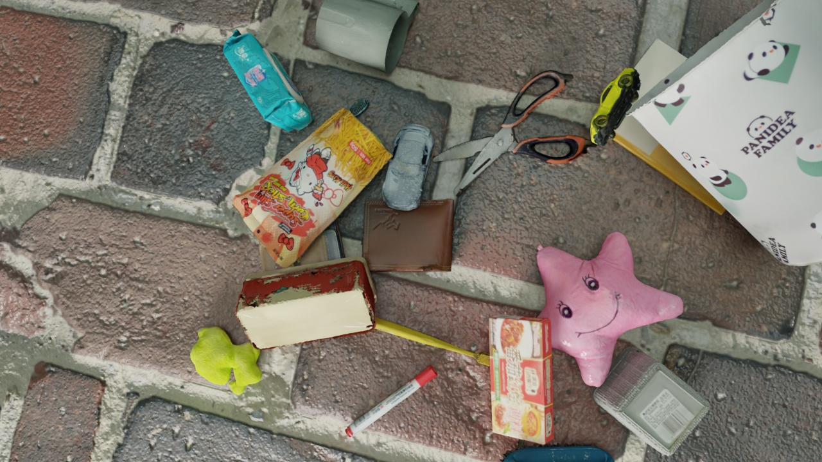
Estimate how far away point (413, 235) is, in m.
0.779
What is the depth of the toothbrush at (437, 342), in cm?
78.8
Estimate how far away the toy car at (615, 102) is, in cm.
76.1
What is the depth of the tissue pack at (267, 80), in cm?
79.8
